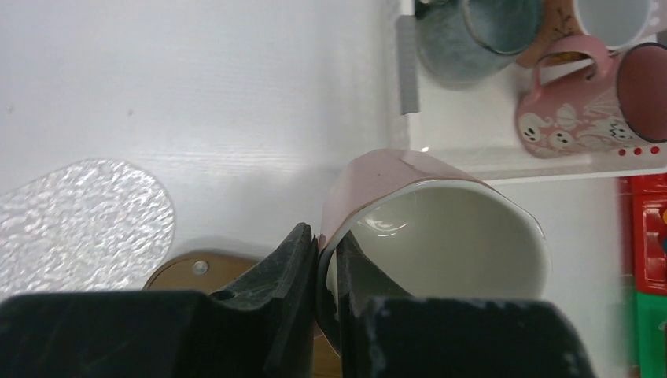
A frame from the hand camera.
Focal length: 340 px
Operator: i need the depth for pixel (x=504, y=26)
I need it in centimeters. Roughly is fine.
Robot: 29 centimeters
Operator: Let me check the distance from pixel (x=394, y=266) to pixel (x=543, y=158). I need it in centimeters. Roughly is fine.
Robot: 31 centimeters
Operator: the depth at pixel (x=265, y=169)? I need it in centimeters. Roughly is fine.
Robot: 33 centimeters
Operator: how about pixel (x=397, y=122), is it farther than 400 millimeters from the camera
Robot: nope
